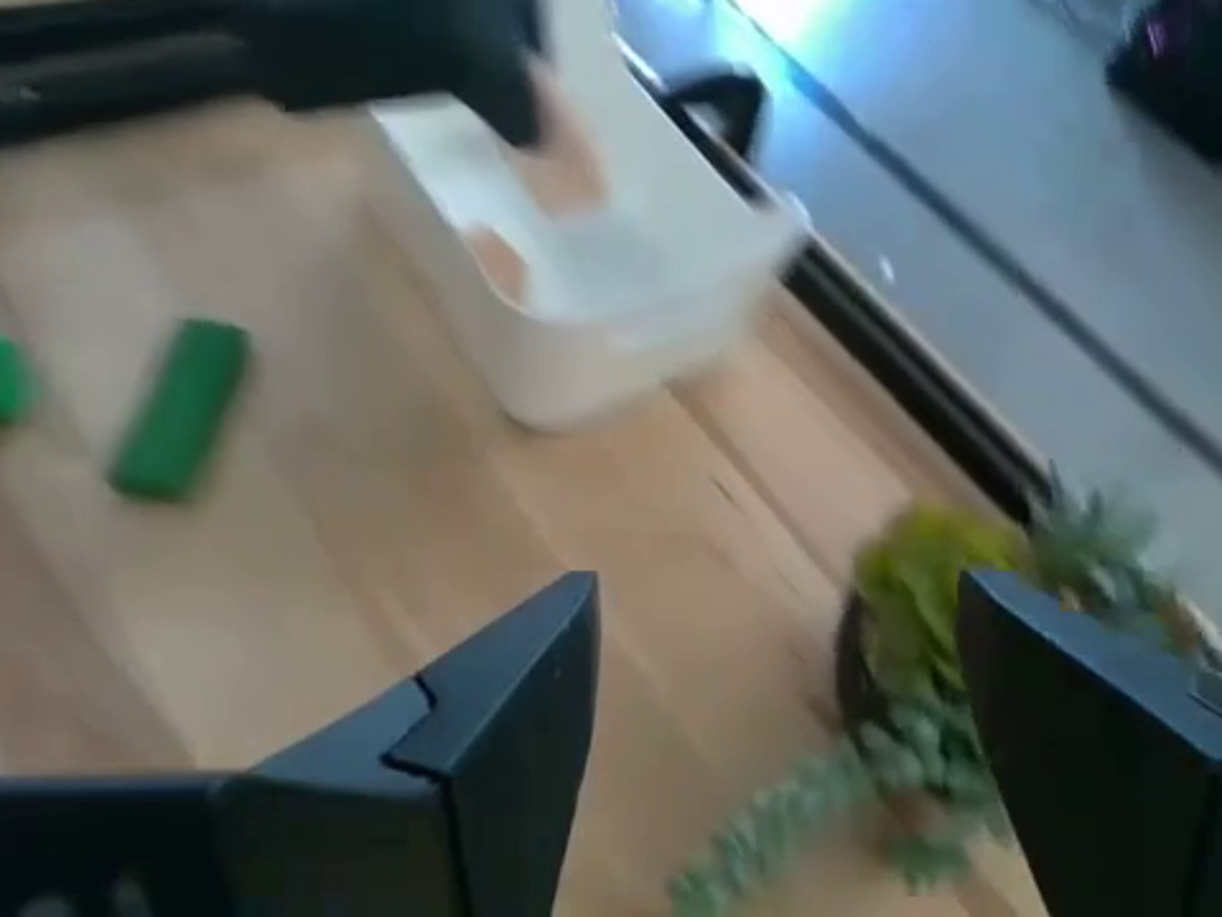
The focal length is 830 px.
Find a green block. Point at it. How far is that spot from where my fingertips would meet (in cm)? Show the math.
Where the fingertips would meet: at (788, 599), depth ~ 10.9 cm
Green block: at (169, 444), depth ~ 30.1 cm
Forward = object depth - fingertip depth = 30.1 - 10.9 = 19.2 cm
Right of the fingertips ~ -20.9 cm
Down from the fingertips ~ -2.4 cm
Total distance = sqrt(forward**2 + right**2 + down**2) = sqrt(19.2**2 + (-20.9)**2 + (-2.4)**2) = 28.5 cm
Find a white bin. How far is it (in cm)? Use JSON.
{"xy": [650, 268], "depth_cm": 42.2}
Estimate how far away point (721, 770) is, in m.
0.30
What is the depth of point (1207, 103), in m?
2.44
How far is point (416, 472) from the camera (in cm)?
33.3
